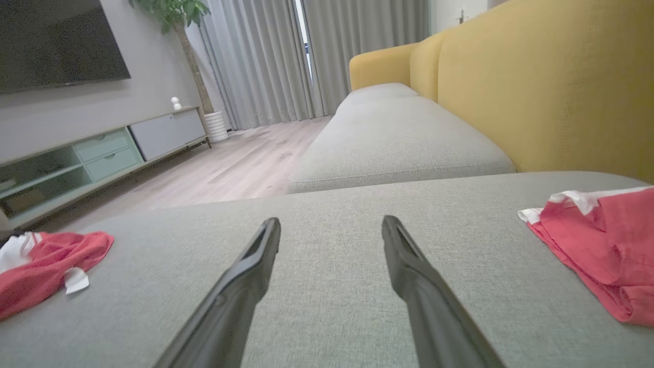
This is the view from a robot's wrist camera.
- pixel x=152, y=14 farther than pixel x=440, y=99 by: 1256 mm
- pixel x=145, y=226 depth (from camera): 452 mm
- pixel x=590, y=38 camera depth: 382 mm
- pixel x=253, y=22 depth from viewpoint: 3204 mm
